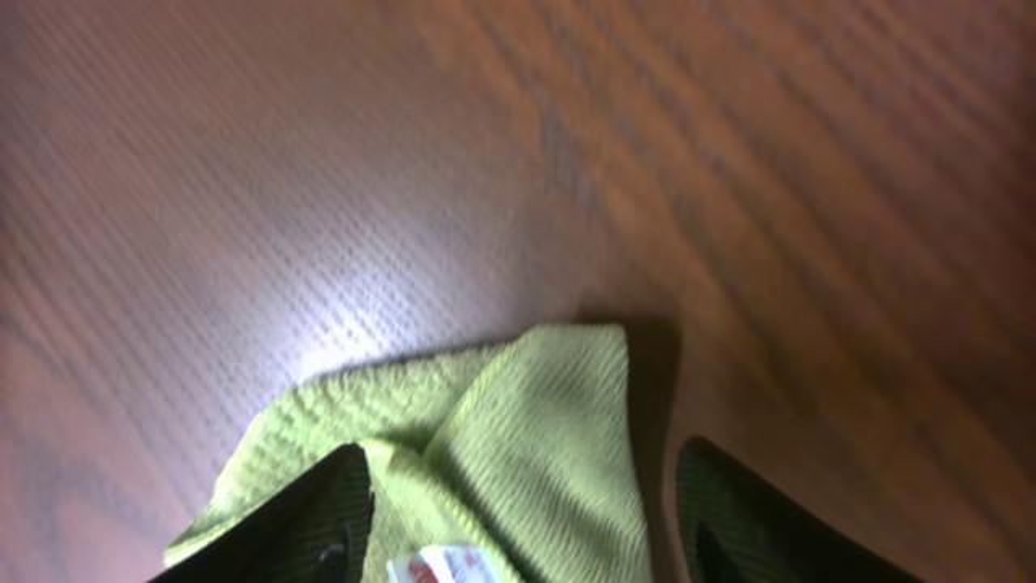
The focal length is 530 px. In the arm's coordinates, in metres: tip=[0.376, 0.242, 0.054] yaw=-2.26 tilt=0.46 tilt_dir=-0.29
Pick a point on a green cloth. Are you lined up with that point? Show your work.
Green cloth: at (488, 426)
Going straight down, the gripper lands at: (547, 416)
Error right in the image ≈ -0.017 m
Error up in the image ≈ -0.003 m
Image right, in the arm's axes = (cos(yaw), sin(yaw)) = (cos(-2.26), sin(-2.26)) = (-0.636, -0.772)
Image up, in the arm's axes = (-sin(yaw), cos(yaw)) = (0.772, -0.636)
Move = error right * image right + error up * image up = -0.017 * (-0.636, -0.772) + (-0.003) * (0.772, -0.636) = (0.008, 0.015) m
Target = tip + move = (0.376, 0.242) + (0.008, 0.015) = (0.384, 0.257) m
Distance to move = sqrt(0.008^2 + 0.015^2) = 0.017 m
Lined up (within 0.02 m)? 0.017 < 0.02, so yes
